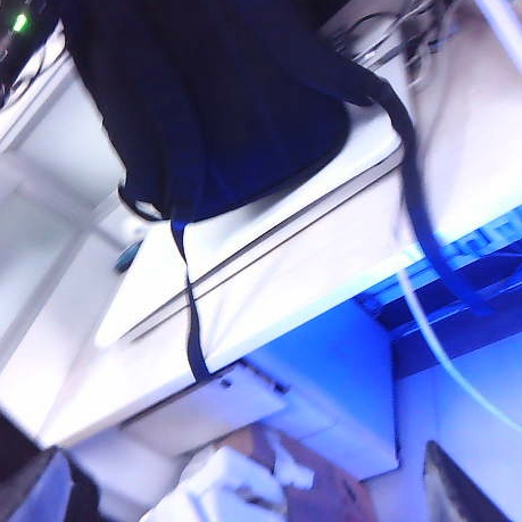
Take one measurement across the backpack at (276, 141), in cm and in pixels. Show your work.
Real size ≈ 39.3 cm
Opposite edges: (125, 203), (396, 94)
Size in the image = sqrt((396 - 125)^2 + (203 - 94)^2) = 292 px
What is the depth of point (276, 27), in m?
0.584
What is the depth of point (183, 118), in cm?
63.8
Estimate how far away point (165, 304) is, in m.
0.901
